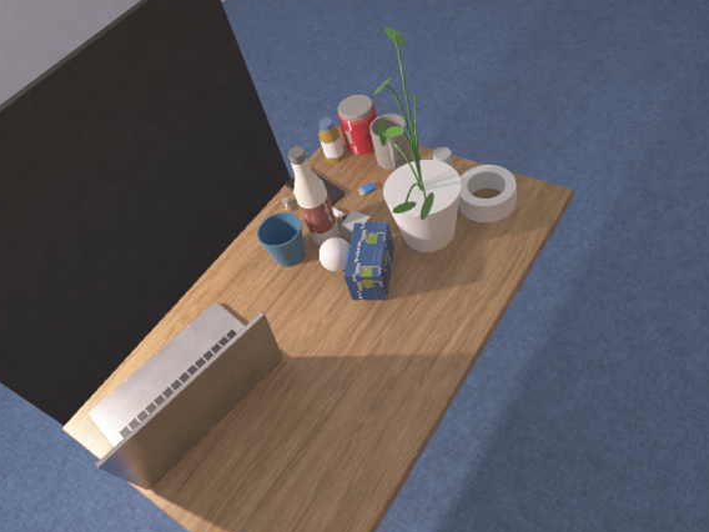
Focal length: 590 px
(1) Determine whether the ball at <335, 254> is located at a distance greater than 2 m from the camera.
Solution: no
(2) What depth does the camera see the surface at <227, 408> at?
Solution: approximately 1.02 m
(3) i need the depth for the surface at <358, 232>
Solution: approximately 1.13 m
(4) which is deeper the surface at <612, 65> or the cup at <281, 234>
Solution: the surface at <612, 65>
